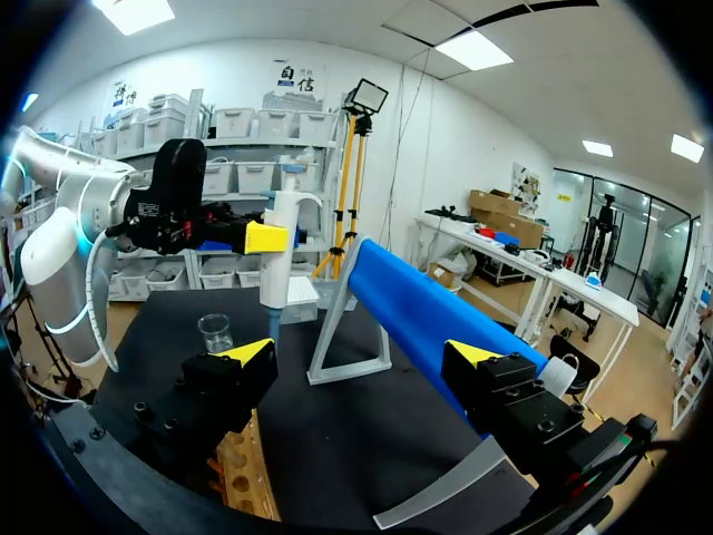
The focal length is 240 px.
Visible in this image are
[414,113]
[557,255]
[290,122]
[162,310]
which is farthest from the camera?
[557,255]

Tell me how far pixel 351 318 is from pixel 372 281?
0.347 m

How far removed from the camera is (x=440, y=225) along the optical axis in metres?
2.173

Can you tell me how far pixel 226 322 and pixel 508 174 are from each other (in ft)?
14.033

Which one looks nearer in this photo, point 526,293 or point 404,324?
point 404,324

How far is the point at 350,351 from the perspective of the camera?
478 mm

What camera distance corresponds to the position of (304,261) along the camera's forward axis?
229.6cm

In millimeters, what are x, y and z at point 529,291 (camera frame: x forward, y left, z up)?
(2697, -2391, -440)

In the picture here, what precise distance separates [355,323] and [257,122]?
1.797 m

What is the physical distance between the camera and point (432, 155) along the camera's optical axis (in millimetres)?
2604

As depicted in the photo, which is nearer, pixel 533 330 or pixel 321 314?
pixel 321 314

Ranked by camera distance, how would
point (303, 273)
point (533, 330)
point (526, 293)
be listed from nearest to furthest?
point (533, 330), point (303, 273), point (526, 293)

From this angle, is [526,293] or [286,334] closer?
[286,334]

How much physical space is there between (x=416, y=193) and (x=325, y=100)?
4.871 ft

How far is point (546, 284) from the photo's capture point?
4.391 feet

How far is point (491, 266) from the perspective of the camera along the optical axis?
2.863 m

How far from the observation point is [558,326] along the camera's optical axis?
1906 mm

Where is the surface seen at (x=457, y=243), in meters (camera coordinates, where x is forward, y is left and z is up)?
(3.144, -1.362, 0.241)

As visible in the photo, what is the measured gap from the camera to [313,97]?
1.881 metres

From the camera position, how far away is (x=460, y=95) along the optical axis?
7.992 feet

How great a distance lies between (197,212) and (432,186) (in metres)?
2.916

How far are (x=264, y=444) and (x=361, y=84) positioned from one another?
69.29 inches

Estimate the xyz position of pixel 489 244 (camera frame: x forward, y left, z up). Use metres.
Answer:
(1.673, -1.020, 0.126)
